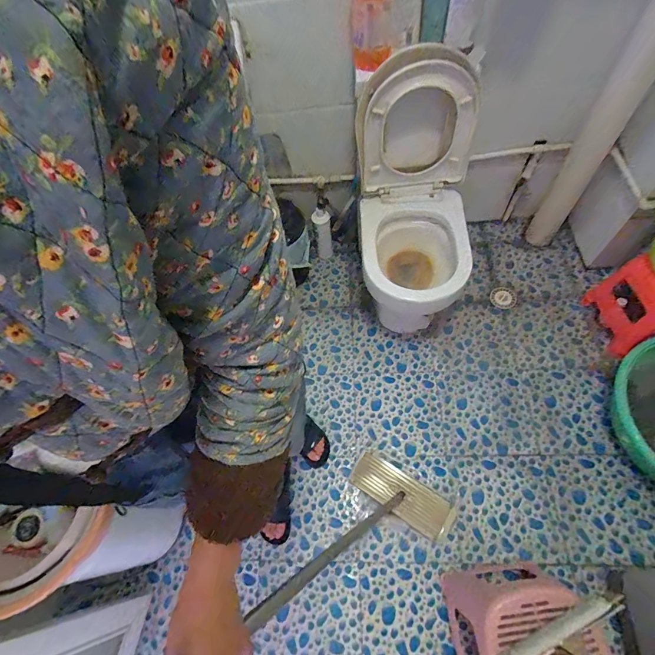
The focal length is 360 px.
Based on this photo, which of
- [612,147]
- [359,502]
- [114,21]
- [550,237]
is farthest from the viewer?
[550,237]

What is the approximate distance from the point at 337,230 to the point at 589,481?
135.1 centimetres

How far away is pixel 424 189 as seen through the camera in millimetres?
1314

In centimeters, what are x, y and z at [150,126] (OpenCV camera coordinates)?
(-6.8, -7.7, 13.8)

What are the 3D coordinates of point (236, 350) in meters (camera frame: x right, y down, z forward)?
(-0.069, 0.018, 0.273)

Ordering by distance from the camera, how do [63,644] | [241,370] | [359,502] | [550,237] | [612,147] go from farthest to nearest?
[550,237] → [612,147] → [359,502] → [63,644] → [241,370]

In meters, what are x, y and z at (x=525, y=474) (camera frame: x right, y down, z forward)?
(0.674, 0.501, 1.233)

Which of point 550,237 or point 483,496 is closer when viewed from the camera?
point 483,496

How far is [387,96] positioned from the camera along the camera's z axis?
3.846 ft

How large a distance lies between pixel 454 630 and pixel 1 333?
1.31 metres

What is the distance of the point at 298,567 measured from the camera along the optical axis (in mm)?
1130

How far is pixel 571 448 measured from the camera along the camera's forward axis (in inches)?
49.58

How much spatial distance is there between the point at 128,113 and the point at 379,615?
1.33m

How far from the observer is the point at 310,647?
103.0cm

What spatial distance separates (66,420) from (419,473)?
122.9 cm

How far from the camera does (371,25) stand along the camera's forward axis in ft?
3.28

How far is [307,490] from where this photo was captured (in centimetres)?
123.6

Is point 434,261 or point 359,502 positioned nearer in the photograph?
point 359,502

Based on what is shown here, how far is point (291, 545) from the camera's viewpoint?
45.77 inches

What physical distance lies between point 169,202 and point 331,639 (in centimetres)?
129.6

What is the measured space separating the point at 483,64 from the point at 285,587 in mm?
1703

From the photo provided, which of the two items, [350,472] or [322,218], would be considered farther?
[322,218]

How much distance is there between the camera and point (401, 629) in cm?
104.2
